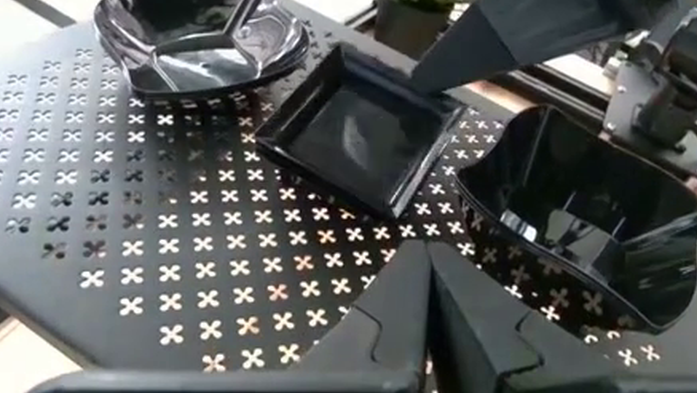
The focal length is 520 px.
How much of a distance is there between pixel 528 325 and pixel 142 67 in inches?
7.42

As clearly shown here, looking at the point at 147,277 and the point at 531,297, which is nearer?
the point at 147,277

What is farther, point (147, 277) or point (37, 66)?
point (37, 66)

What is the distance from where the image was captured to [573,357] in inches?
2.38

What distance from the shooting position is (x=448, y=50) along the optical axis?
0.189 m

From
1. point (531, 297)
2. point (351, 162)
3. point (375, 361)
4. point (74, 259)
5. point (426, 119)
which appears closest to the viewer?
point (375, 361)

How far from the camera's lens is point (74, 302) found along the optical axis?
0.159 m

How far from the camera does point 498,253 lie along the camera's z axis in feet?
0.602

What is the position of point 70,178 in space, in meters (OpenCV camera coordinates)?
(-0.098, -0.007, 0.190)

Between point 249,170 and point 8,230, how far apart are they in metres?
0.082

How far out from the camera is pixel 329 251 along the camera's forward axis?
192mm

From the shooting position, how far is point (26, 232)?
0.174 metres

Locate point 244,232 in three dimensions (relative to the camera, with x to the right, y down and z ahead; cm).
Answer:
(-3.7, 1.3, 18.9)

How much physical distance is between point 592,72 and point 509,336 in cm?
68.7

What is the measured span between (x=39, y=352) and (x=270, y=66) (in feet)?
0.670

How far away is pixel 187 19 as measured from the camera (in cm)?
24.2

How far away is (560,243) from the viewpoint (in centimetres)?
21.2

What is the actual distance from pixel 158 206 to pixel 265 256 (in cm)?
4.2

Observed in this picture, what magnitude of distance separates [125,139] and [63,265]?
0.060 meters

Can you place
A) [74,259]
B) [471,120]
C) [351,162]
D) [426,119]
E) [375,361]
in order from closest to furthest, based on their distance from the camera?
[375,361] < [74,259] < [351,162] < [426,119] < [471,120]

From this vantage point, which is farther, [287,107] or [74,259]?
[287,107]

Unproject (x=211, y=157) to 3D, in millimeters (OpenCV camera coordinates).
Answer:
(-55, -16, 211)

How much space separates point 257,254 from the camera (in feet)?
0.603
